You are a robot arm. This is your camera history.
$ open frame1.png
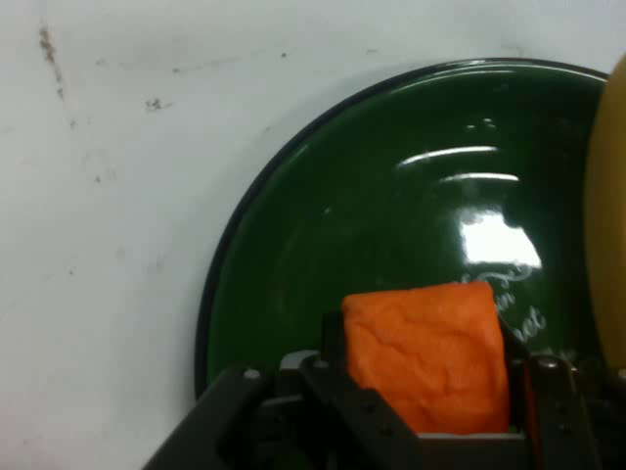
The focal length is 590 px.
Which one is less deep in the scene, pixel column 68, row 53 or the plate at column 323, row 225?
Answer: the plate at column 323, row 225
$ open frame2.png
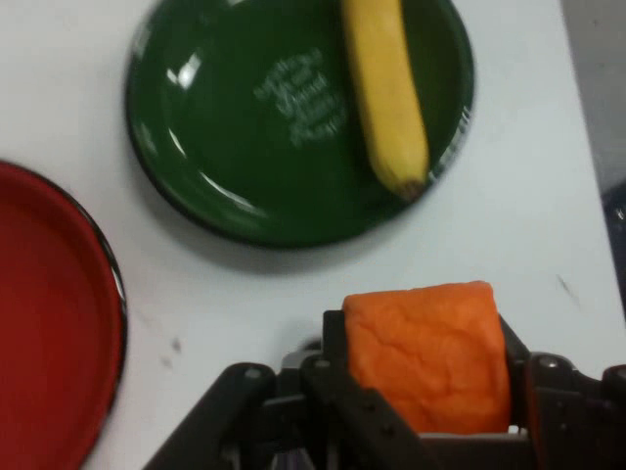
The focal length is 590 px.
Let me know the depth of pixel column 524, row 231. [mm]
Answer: approx. 380mm
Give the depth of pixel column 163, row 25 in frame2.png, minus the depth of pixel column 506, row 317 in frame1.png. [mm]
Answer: 166mm
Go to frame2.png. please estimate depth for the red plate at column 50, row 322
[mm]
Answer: approx. 372mm
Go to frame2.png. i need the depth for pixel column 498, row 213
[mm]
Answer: approx. 384mm
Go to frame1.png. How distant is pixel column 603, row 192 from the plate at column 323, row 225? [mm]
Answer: approx. 102mm
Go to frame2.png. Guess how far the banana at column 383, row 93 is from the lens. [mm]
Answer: approx. 357mm
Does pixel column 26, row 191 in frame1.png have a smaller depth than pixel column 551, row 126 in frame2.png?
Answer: yes
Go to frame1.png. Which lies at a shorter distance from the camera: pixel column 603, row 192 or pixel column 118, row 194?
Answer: pixel column 603, row 192
